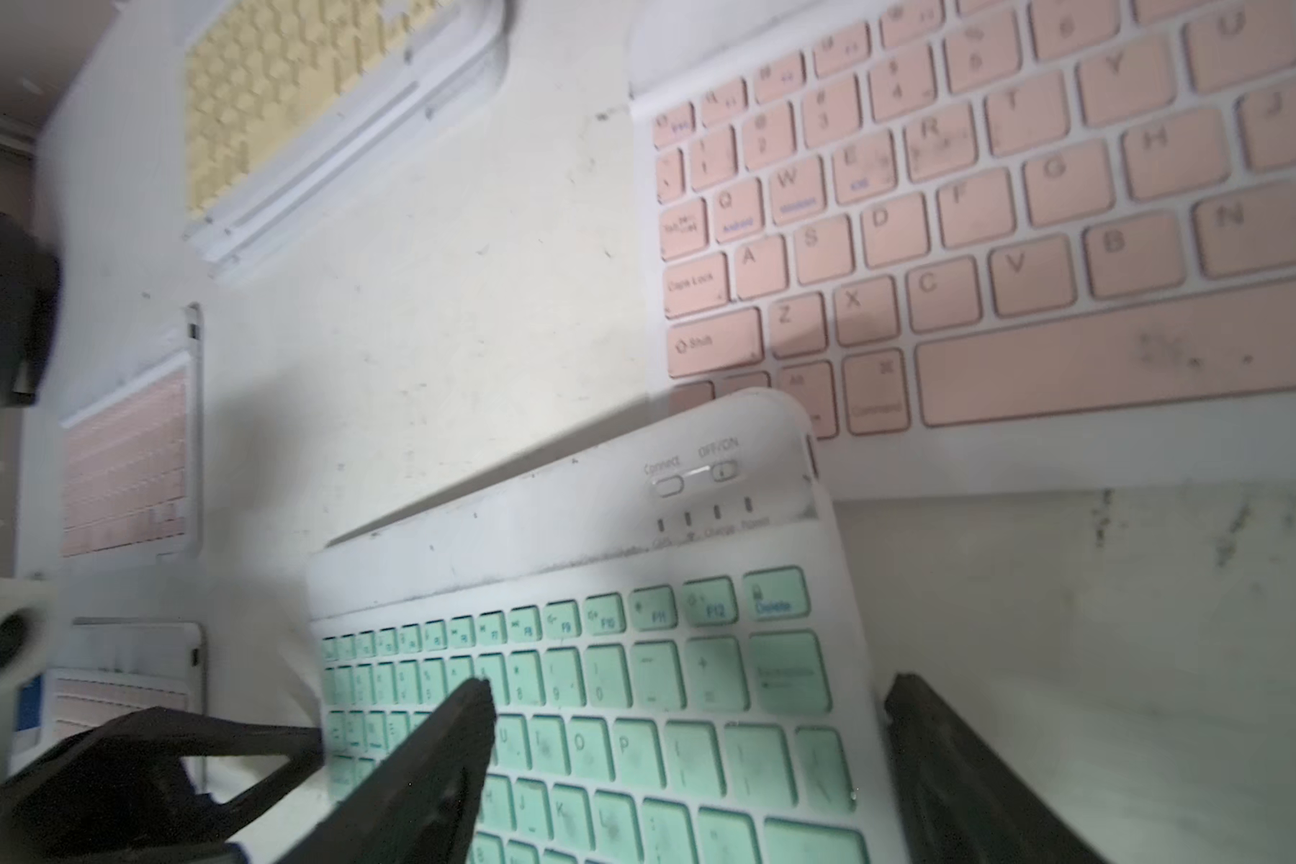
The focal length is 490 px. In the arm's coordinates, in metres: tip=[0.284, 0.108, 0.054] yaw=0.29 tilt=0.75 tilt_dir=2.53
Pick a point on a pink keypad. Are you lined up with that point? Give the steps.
Pink keypad: pixel (1047, 225)
Spot straight below the gripper: (719, 680)
Gap right in the picture ≈ 0.067 m
Gap up in the picture ≈ 0.097 m
Picture right, in the arm's axes = (cos(yaw), sin(yaw)) = (cos(0.29), sin(0.29)) = (0.958, 0.286)
Picture up, in the arm's axes = (-sin(yaw), cos(yaw)) = (-0.286, 0.958)
Move = gap right × picture right + gap up × picture up = 0.067 × (0.958, 0.286) + 0.097 × (-0.286, 0.958) = (0.036, 0.112) m
Goal = tip + move = (0.284, 0.108) + (0.036, 0.112) = (0.320, 0.220) m
Distance to move = √(0.036² + 0.112²) = 0.118 m
Lined up (within 0.02 m)? 0.118 ≥ 0.02, so no
